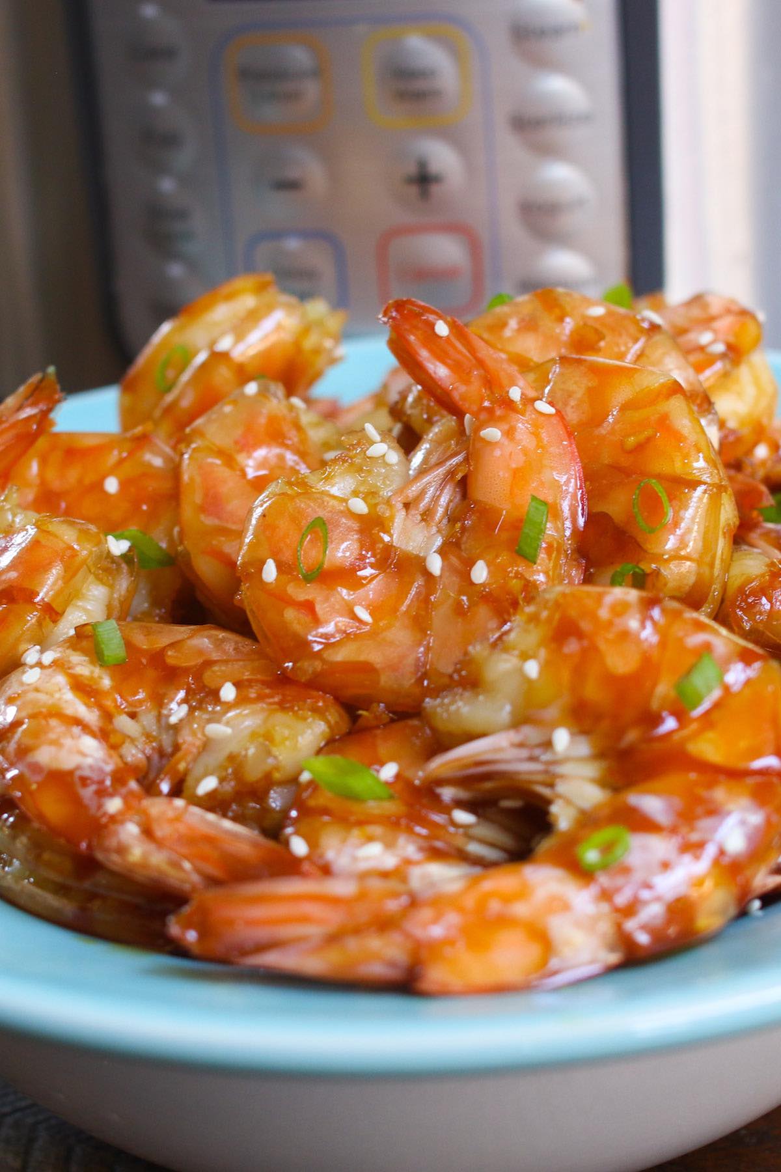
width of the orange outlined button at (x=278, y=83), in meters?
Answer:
0.027 m
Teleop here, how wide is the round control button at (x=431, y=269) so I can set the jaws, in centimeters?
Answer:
1.8 cm
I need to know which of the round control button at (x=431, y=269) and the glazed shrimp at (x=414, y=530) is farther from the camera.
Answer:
the round control button
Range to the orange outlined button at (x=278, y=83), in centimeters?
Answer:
45.5 cm
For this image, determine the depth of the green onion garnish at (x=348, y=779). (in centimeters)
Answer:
25.2 cm
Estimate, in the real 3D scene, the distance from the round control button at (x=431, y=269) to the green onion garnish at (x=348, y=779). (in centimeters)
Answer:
24.1 cm
